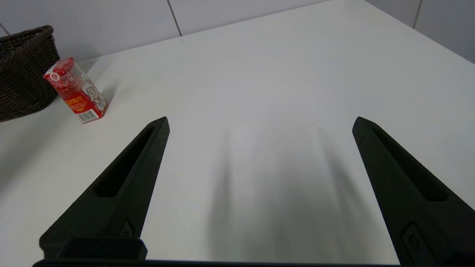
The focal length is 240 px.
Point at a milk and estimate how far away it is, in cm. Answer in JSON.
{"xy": [76, 91], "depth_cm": 34.0}
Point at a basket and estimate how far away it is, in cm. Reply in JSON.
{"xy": [22, 70], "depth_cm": 38.2}
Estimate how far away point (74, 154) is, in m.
0.322
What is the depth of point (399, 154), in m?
0.103
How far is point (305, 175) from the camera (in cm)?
23.3
